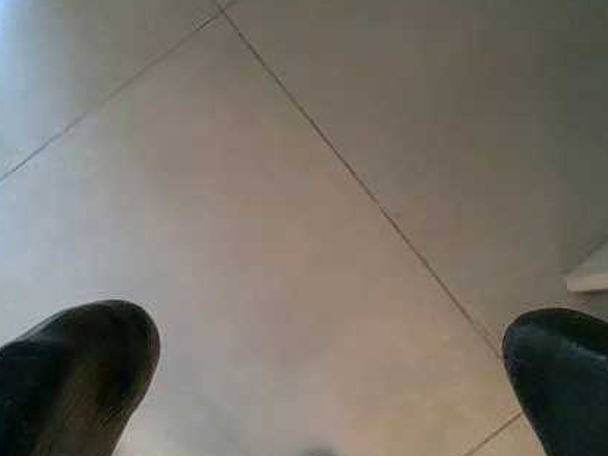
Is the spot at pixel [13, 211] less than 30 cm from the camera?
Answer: no
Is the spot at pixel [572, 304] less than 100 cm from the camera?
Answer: yes
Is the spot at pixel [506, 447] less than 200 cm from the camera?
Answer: yes
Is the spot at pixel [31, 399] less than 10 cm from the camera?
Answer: yes
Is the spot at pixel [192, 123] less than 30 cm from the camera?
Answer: no
